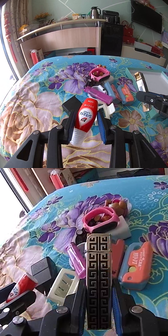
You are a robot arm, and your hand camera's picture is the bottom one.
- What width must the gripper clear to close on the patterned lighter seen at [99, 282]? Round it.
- Approximately 2 centimetres.
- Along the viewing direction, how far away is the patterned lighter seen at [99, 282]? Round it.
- 11 centimetres, roughly.
